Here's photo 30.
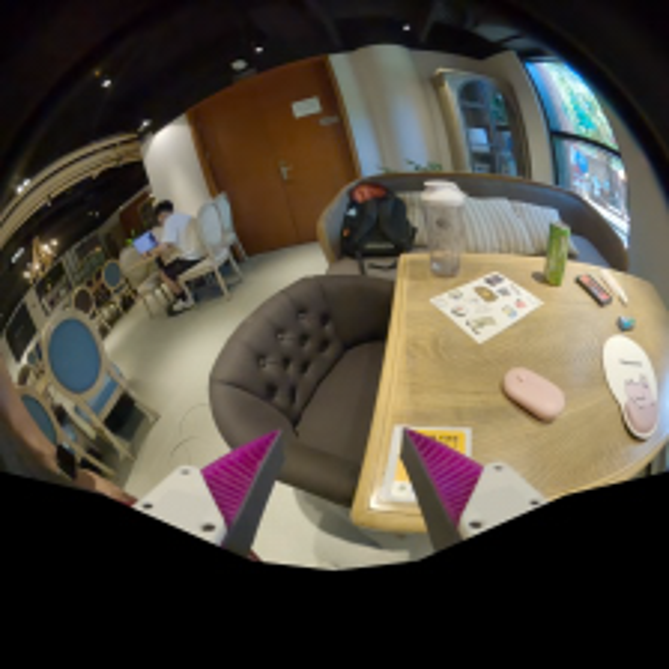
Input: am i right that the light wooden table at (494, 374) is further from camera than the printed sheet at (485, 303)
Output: no
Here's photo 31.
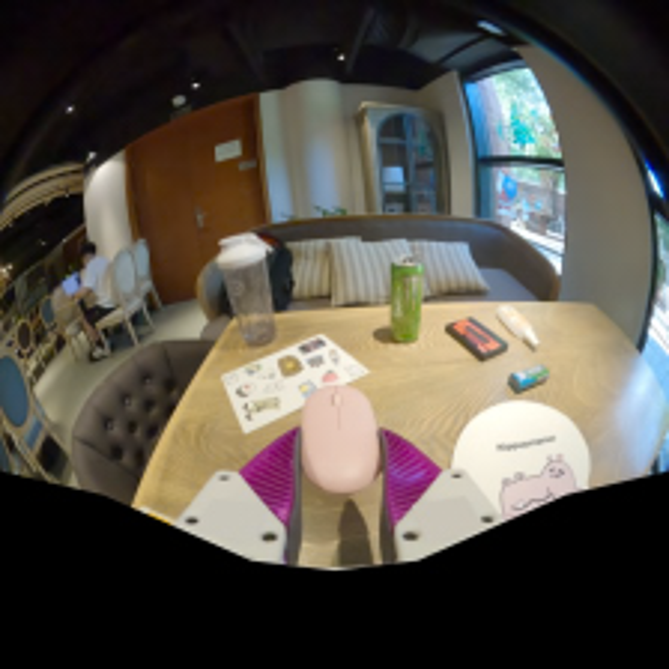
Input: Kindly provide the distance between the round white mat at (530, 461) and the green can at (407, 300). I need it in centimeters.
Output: The distance is about 32.4 centimeters.
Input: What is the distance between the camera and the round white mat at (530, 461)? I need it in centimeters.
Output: Around 22.3 centimeters.
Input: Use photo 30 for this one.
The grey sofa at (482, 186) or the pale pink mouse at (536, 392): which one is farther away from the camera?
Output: the grey sofa
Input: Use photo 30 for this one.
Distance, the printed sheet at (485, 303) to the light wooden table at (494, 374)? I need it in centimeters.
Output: Just about 18.2 centimeters.
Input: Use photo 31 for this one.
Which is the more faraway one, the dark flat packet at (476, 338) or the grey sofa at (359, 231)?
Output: The grey sofa, I'd say.
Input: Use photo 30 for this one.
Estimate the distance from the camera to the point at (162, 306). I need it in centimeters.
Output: Estimated at 285.1 centimeters.
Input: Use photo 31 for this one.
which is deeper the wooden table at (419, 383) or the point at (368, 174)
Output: Looks like the point at (368, 174).
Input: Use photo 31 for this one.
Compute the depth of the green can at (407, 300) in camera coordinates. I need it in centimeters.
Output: Around 43.3 centimeters.
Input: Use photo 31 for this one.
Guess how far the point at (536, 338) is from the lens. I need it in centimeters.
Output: Around 40.9 centimeters.
